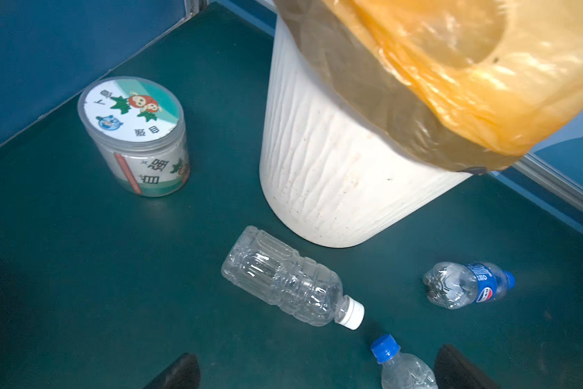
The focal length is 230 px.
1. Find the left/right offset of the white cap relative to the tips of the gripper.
right by 42 millimetres
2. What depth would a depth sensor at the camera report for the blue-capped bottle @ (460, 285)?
around 318 millimetres
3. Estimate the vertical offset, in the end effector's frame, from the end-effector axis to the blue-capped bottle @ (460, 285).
down by 129 millimetres
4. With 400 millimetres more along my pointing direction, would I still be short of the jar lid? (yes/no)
no
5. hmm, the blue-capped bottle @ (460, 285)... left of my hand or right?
right
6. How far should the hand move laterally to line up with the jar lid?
left by 168 millimetres
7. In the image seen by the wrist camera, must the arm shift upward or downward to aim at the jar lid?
up
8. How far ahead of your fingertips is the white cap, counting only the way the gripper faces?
around 121 millimetres
